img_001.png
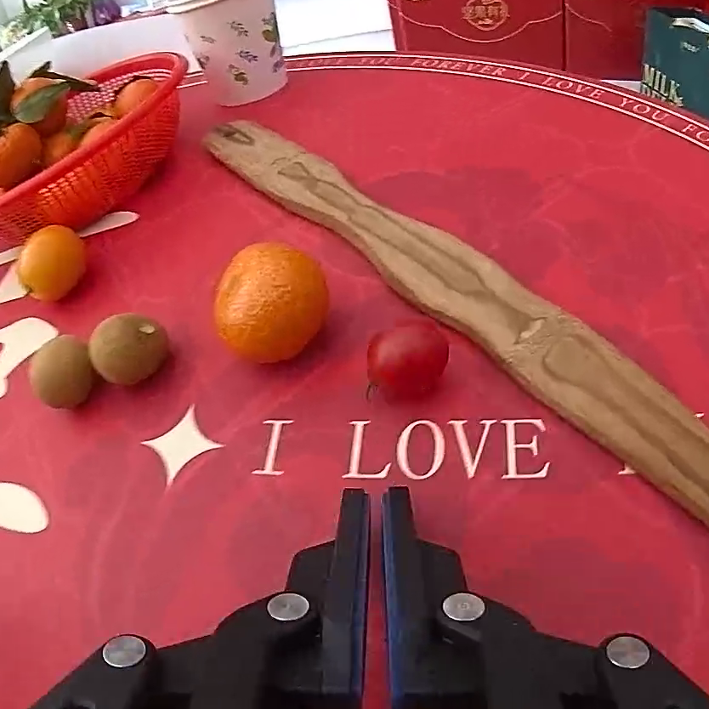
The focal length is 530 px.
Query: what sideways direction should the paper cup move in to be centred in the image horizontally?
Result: right
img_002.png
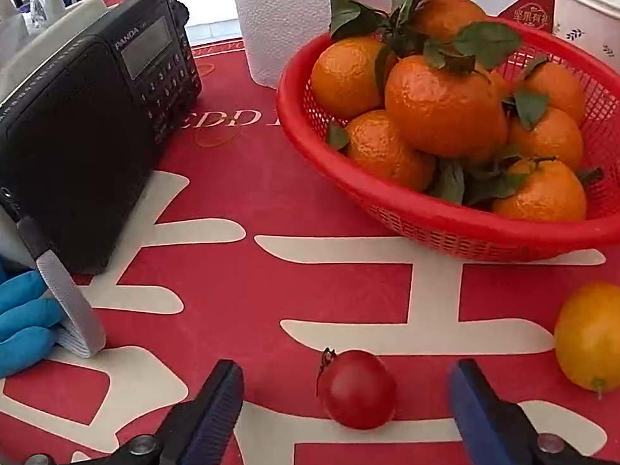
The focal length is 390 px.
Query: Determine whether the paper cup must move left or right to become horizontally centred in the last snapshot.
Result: left
